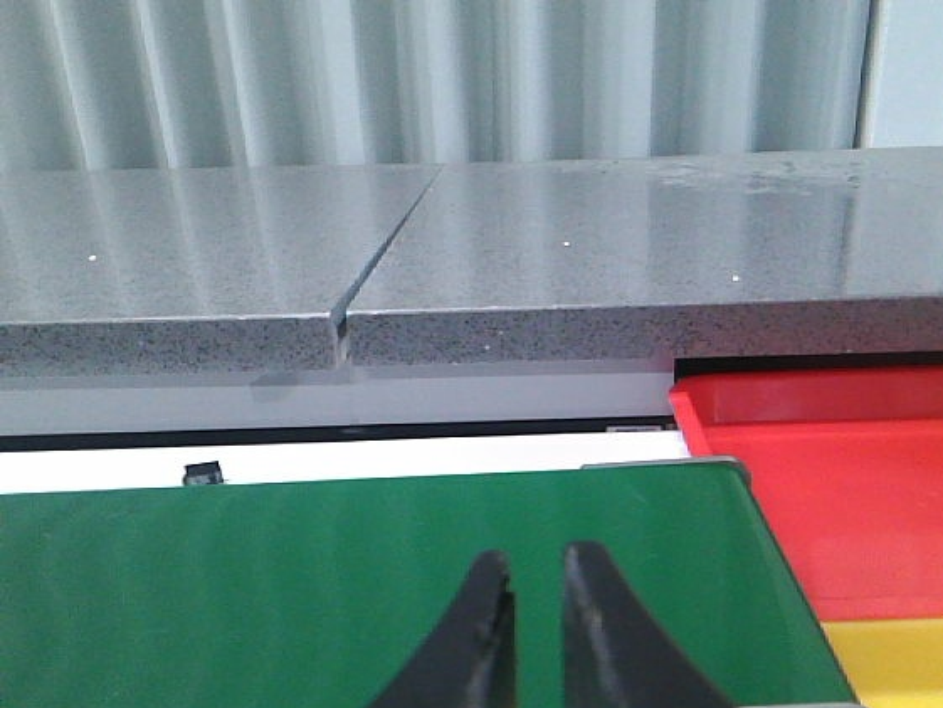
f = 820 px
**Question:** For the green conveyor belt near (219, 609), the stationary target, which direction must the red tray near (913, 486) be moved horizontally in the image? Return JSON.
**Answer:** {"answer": "left"}

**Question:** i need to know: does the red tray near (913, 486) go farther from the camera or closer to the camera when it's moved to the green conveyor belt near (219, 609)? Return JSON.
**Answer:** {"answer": "closer"}

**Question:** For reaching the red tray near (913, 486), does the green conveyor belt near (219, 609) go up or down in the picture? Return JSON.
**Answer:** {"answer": "up"}

